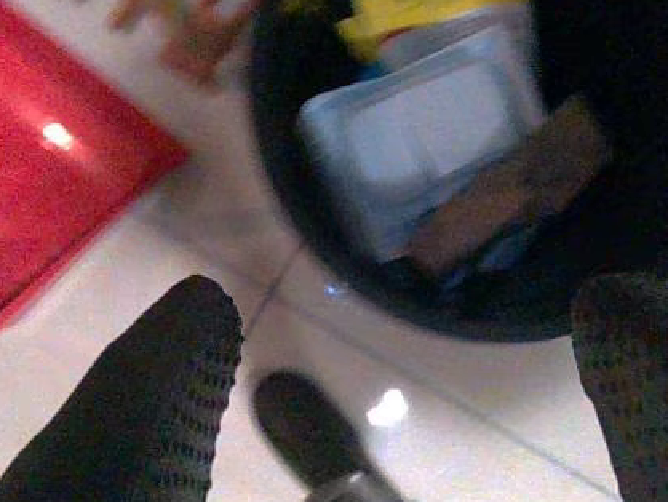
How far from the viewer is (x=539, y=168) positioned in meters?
0.440

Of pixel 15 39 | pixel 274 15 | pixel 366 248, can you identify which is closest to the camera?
pixel 274 15

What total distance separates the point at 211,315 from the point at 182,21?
1.268ft

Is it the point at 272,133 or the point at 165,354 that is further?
the point at 272,133

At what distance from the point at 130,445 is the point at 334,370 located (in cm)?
52.6

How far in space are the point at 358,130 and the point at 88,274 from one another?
289 millimetres

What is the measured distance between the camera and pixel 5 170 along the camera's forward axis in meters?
0.556

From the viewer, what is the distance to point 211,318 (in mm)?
89

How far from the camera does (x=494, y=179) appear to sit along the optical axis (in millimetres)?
434

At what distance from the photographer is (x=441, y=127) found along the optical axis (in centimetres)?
42.6

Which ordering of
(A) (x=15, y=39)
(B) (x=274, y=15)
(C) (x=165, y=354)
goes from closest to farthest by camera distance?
1. (C) (x=165, y=354)
2. (B) (x=274, y=15)
3. (A) (x=15, y=39)

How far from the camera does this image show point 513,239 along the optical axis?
0.461 m

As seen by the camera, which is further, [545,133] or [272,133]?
[545,133]

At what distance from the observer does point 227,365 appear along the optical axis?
0.096 m

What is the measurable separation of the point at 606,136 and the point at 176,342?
1.446ft

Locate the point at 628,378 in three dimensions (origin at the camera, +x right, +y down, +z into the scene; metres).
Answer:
(0.038, 0.016, 0.082)

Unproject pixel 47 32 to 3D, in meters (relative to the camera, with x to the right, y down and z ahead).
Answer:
(-0.240, -0.182, 0.553)

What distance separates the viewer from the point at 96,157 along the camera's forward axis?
22.04 inches

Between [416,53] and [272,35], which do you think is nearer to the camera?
[272,35]

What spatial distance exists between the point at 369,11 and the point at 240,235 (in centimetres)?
23.3

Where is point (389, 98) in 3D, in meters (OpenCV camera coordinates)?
(0.035, -0.097, 0.416)

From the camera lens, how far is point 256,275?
580 millimetres

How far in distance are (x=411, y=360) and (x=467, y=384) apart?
5.5 centimetres
